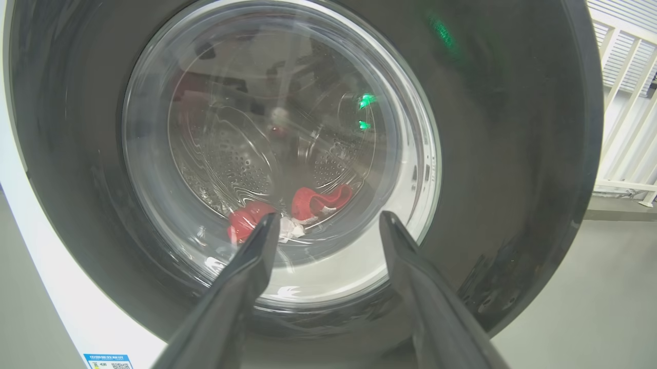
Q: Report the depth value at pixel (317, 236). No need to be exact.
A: 38cm
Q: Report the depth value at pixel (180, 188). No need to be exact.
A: 32cm
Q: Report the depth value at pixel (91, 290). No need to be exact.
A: 31cm
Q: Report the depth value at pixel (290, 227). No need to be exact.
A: 40cm
